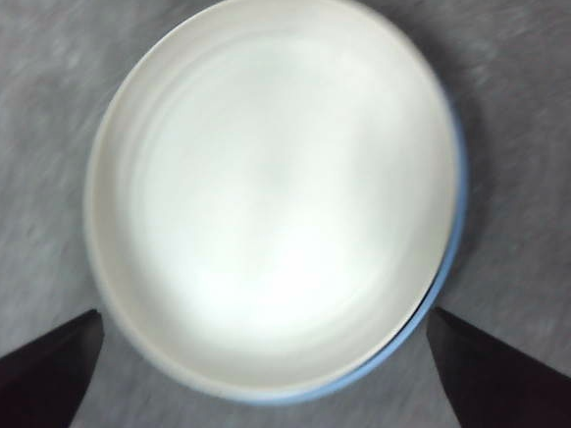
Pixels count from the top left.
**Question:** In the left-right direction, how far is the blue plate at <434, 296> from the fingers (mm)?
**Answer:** 74 mm right

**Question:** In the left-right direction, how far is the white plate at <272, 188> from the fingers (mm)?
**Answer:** 4 mm right

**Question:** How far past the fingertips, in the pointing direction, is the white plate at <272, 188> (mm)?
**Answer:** 140 mm

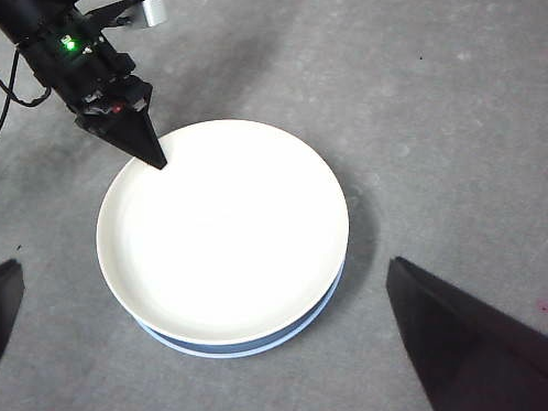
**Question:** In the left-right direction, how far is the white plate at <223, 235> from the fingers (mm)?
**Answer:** 16 mm right

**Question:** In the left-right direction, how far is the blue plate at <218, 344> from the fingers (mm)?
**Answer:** 9 mm right

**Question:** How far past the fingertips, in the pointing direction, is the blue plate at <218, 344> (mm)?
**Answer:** 181 mm

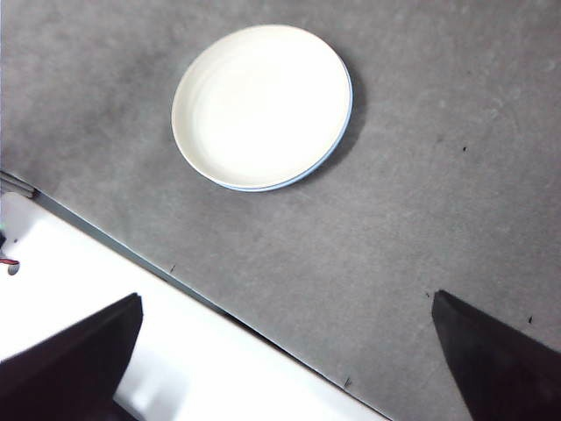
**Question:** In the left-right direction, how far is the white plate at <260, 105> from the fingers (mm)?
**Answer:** 31 mm left

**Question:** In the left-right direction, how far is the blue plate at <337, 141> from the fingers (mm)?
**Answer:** 51 mm right

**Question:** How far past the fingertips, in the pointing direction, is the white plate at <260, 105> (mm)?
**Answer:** 371 mm

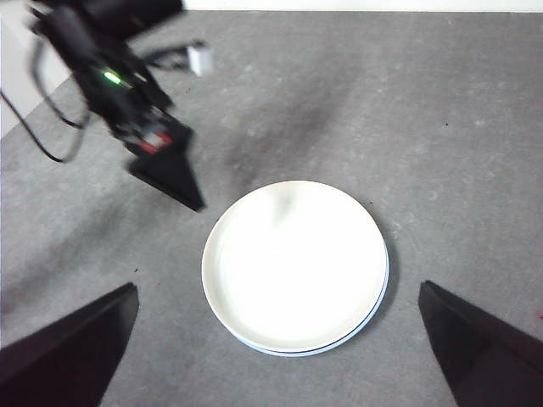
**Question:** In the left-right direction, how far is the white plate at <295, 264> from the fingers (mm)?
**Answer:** 20 mm right

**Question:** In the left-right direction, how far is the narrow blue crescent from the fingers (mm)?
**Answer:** 106 mm right

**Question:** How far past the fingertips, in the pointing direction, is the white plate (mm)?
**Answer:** 284 mm

